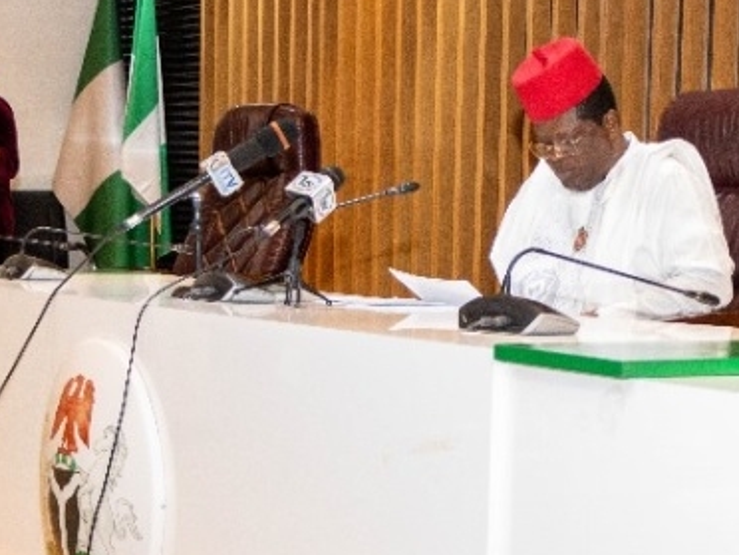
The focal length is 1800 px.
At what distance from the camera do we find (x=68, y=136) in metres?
7.64

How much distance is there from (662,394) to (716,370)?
9 cm

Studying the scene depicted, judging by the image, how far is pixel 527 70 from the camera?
10.8 ft

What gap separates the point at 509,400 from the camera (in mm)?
1636

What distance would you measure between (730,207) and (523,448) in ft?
6.54

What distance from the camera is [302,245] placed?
2.37m

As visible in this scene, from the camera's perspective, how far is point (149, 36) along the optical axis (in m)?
7.21

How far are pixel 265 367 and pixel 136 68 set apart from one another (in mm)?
5344

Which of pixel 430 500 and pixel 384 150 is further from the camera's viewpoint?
pixel 384 150

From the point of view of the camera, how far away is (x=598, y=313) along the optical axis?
9.92 feet

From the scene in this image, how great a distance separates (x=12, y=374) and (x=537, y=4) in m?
3.30

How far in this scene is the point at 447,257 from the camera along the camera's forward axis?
611 cm

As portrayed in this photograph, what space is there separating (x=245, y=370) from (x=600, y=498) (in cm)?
63

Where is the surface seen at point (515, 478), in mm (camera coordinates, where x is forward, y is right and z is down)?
(1626, 132, 182)

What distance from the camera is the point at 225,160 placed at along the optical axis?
2364mm

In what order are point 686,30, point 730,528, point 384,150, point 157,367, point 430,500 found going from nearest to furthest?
point 730,528 → point 430,500 → point 157,367 → point 686,30 → point 384,150

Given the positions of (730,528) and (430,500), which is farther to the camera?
(430,500)

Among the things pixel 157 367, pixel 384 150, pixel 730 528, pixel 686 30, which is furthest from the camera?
pixel 384 150

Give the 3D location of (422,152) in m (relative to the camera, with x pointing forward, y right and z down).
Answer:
(6.29, 0.18, -0.43)

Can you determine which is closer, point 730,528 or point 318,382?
point 730,528

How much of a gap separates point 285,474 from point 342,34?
4952 millimetres

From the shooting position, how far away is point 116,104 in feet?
24.9

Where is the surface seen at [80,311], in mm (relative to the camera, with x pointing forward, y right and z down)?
(2478, -386, 47)
